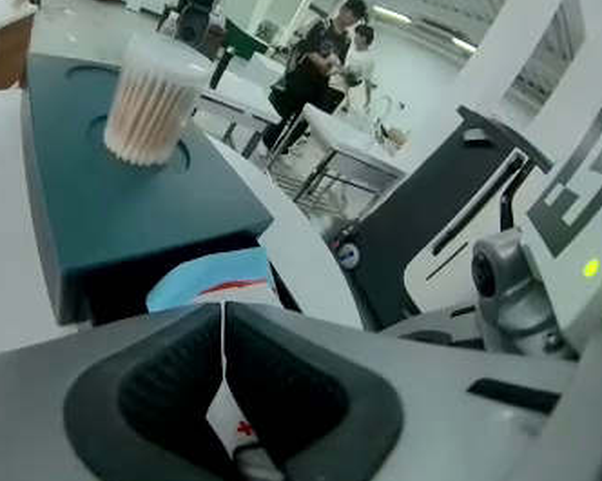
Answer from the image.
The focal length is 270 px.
> Camera-to-point [216, 180] range in cm? Leave out the unit.
19.8
> Camera-to-point [218, 111] range in cm? Leave out the unit.
109.7
> Camera-to-point [332, 164] range in cm? Leave out the unit.
159.2
> Camera-to-point [225, 244] range in cm? Leave out the unit.
18.0
> Camera-to-point [62, 265] range in cm? Leave out the unit.
9.4
